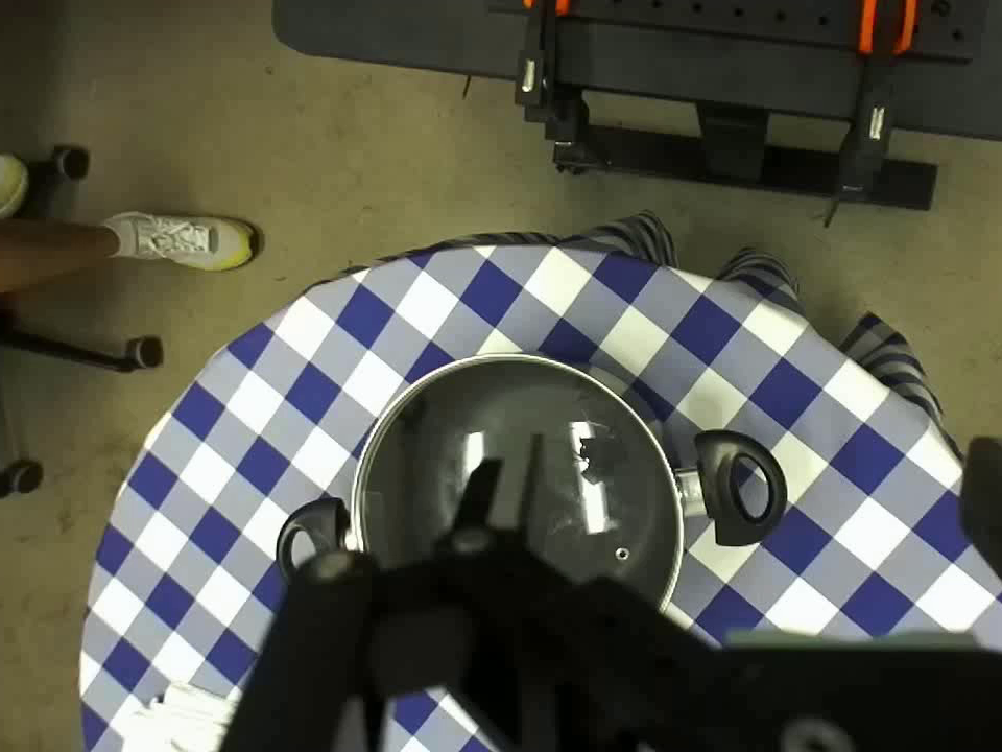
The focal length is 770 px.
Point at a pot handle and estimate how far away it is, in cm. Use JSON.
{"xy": [723, 447], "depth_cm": 51.8}
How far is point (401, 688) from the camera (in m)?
0.113
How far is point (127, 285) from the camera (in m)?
1.580
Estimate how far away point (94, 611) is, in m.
0.764
